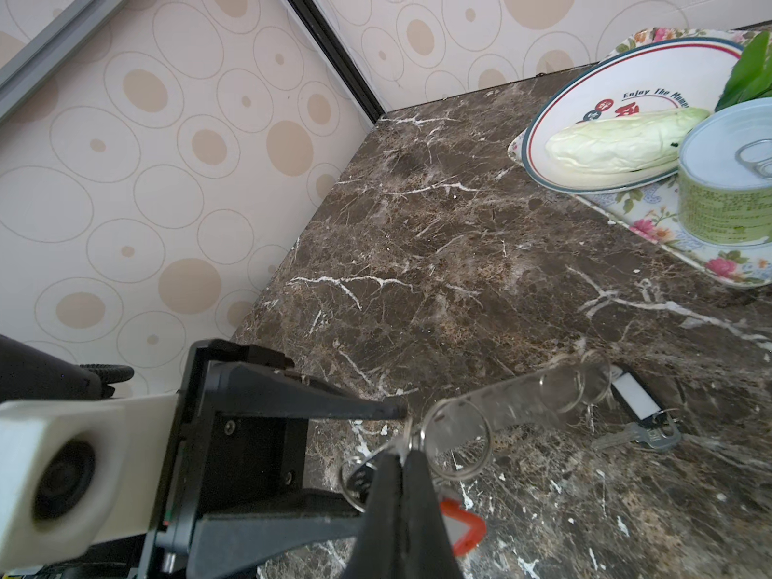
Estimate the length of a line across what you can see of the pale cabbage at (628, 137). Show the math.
Actual size: about 4.7 cm
Edges: (625, 116), (633, 170)
Size in pixels = sqrt((633 - 625)^2 + (170 - 116)^2) = 55 px
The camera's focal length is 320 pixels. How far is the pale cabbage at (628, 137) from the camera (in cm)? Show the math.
Distance from the camera = focal length * actual size / size in pixels = 320 * 4.7 / 55 = 27.3 cm
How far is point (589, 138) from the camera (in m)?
0.310
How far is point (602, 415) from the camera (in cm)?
24.1
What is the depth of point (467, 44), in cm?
55.5
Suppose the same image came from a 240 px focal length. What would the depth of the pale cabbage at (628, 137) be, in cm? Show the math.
Distance from the camera = focal length * actual size / size in pixels = 240 * 4.7 / 55 = 20.5 cm
